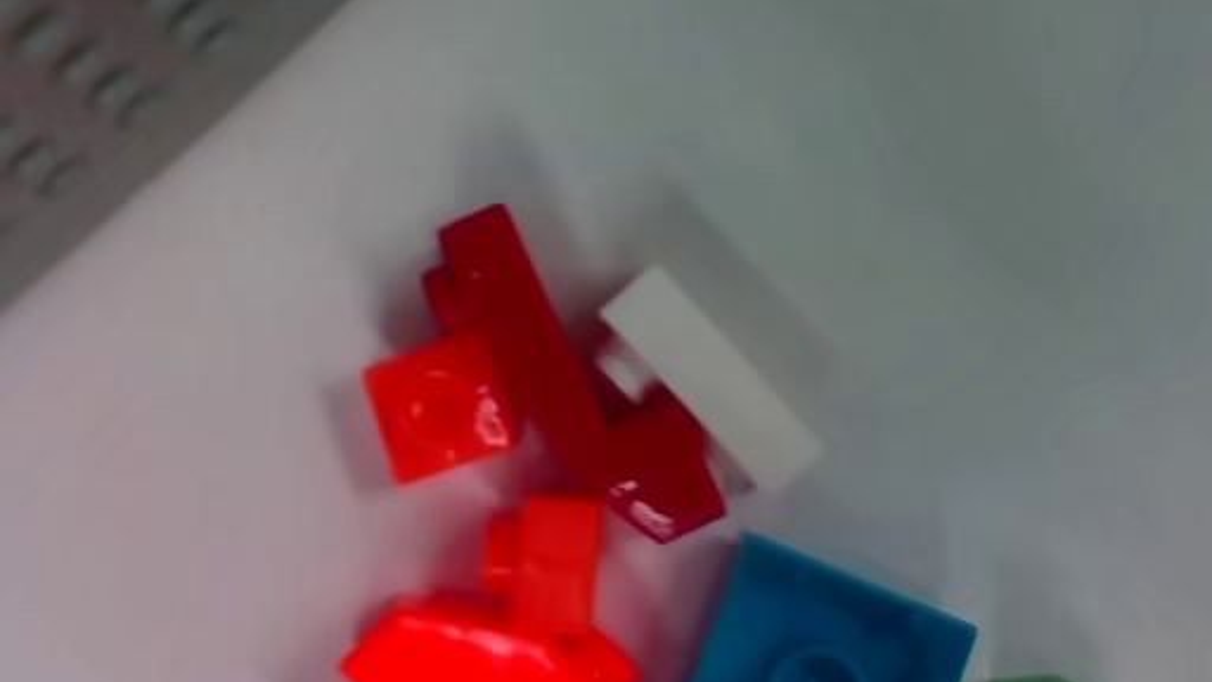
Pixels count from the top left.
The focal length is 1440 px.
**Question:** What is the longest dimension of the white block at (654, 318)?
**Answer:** 31 millimeters

